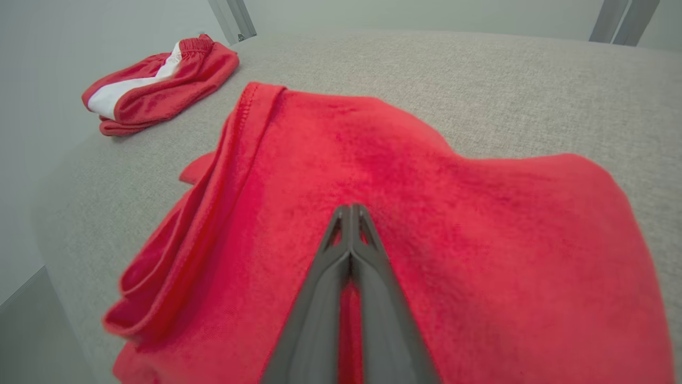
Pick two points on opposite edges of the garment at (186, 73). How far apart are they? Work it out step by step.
Actual size ≈ 17.6 cm
Edges: (100, 115), (233, 51)
Size in the image = sqrt((233 - 100)^2 + (115 - 51)^2) = 148 px
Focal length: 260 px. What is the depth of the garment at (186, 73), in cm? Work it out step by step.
Depth = focal length * actual size / size in the image = 260 * 17.6 / 148 = 30.9 cm
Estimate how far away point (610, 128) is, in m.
0.160
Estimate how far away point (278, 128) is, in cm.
14.2
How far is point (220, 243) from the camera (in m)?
0.124
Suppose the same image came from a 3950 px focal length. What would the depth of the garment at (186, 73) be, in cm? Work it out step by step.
Depth = focal length * actual size / size in the image = 3950 * 17.6 / 148 = 469.7 cm
